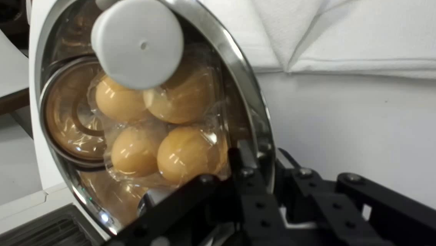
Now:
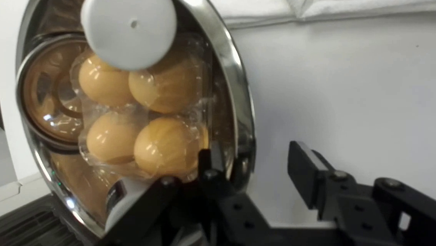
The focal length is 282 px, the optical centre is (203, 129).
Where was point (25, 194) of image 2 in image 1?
[51, 202]
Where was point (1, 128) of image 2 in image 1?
[30, 136]
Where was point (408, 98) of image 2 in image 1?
[376, 146]
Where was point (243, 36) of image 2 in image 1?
hidden
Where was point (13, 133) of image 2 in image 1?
[41, 145]
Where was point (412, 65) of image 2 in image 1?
[379, 118]
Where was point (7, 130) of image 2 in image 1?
[35, 139]
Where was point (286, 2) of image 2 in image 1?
[276, 58]
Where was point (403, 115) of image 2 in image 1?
[372, 159]
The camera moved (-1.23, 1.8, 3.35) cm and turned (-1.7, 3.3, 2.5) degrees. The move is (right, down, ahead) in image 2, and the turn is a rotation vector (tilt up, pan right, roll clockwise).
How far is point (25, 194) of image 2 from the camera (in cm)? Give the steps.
Same point in image 1: (51, 202)
Lens distortion: small
Corrected for the turn = (51, 202) rotated by (1.7, -3.3, -2.5) degrees = (34, 202)
Shift in x = 34 - 25 = 9 px, too small to triangulate
Depth by eye ~ 27.9 cm
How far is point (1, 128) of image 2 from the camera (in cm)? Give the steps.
Same point in image 1: (30, 136)
Lens distortion: small
Corrected for the turn = (30, 136) rotated by (1.7, -3.3, -2.5) degrees = (7, 136)
Shift in y = 136 - 128 = 8 px, too small to triangulate
Depth by eye ~ 73.5 cm
